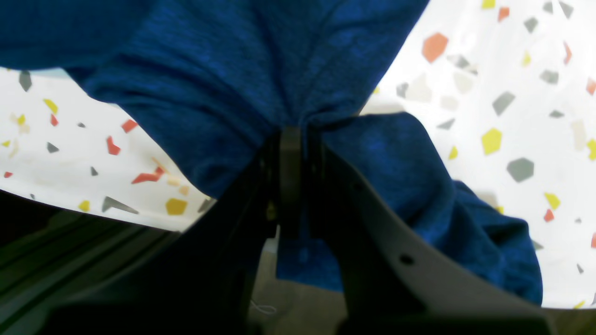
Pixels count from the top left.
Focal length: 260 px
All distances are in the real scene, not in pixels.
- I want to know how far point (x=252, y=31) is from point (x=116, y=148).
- 11.7 cm
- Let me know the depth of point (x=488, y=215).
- 13.6 cm
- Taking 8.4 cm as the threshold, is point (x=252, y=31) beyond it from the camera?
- yes
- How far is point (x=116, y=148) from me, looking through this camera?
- 16.4 cm
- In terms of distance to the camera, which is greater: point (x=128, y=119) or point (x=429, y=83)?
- point (x=128, y=119)
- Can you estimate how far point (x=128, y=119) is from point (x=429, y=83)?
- 18.0 cm
